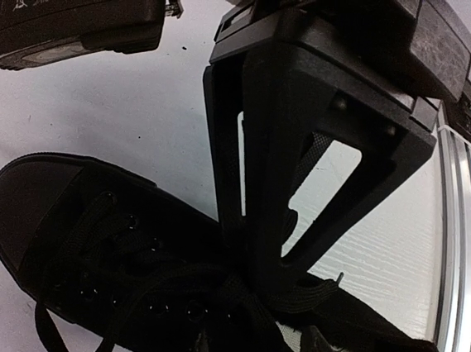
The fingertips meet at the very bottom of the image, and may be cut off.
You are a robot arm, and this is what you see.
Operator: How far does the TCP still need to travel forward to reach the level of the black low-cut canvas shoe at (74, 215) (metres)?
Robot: 0.033 metres
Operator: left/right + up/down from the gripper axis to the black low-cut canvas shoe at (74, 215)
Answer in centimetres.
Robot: Left 8.5 centimetres, up 3.0 centimetres
